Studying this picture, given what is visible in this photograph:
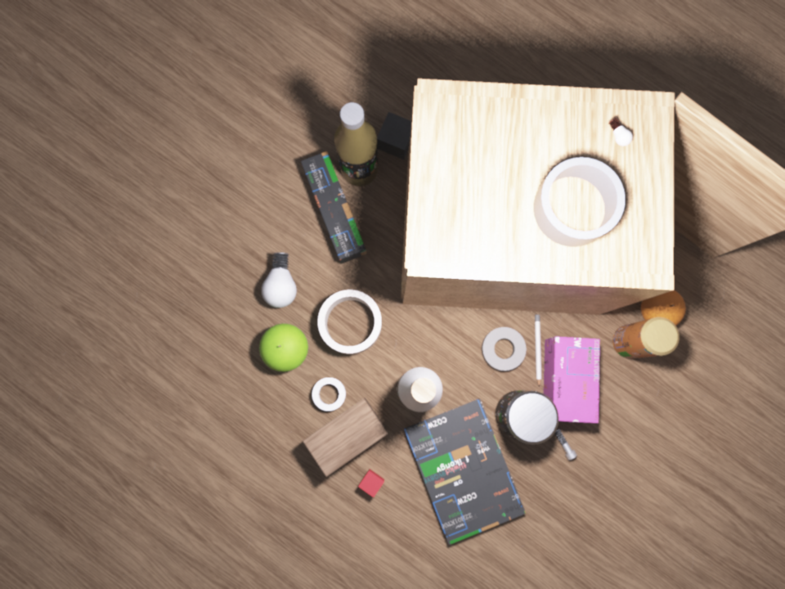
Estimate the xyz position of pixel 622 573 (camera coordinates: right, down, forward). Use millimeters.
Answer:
(346, 419, 1059)

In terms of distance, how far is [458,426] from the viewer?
107.0 centimetres

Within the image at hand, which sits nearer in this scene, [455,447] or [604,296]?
[604,296]

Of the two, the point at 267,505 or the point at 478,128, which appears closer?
the point at 478,128

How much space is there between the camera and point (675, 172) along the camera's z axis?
3.214 ft

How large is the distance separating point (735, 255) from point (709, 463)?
0.329 m

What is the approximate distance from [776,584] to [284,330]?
831mm

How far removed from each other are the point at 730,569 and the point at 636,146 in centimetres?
66.9

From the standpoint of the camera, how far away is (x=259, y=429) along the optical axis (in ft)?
3.555

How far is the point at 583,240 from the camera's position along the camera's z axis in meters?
0.781

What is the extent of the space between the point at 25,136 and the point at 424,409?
783 millimetres

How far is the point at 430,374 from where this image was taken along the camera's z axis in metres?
0.942

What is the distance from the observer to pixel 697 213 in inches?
40.71

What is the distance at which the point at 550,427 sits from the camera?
97.8cm

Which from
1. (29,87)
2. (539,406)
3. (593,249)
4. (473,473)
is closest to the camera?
(593,249)

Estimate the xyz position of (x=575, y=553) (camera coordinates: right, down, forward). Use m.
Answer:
(0.276, 0.391, 1.063)

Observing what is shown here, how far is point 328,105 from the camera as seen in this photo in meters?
1.150
